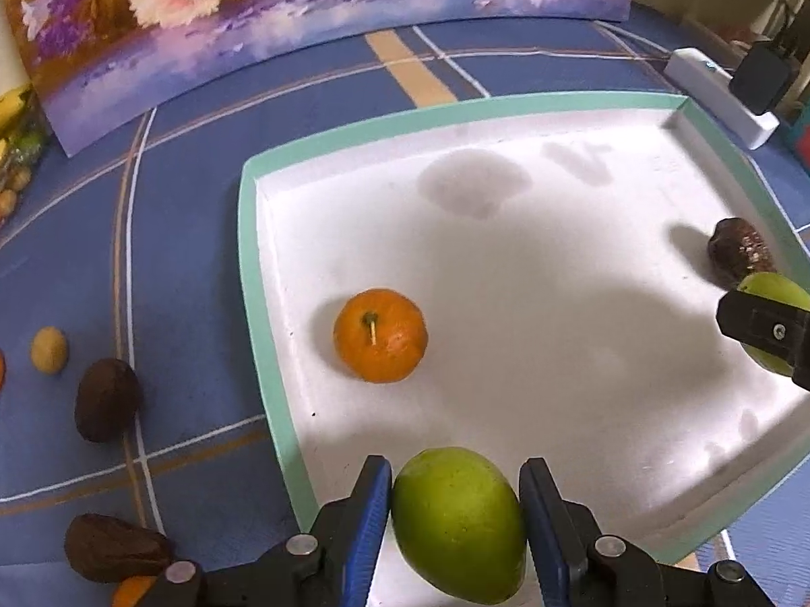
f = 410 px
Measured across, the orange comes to 35 mm.
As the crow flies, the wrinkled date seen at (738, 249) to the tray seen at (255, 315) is 228 mm.
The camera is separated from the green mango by 93 mm.
